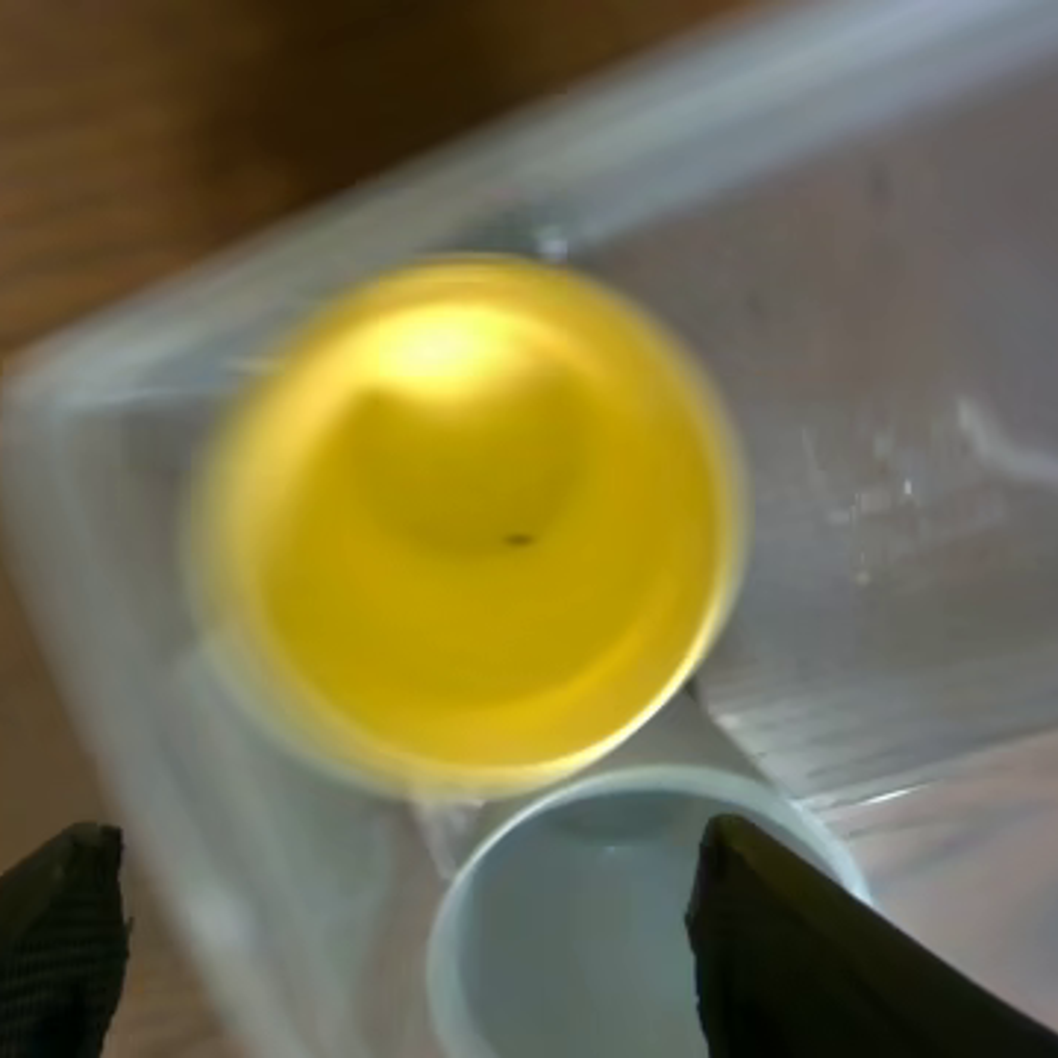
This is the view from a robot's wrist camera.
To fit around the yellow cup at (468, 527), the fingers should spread 7.5cm.
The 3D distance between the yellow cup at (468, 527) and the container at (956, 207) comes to 14.9cm.
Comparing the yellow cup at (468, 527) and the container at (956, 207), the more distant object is the container.
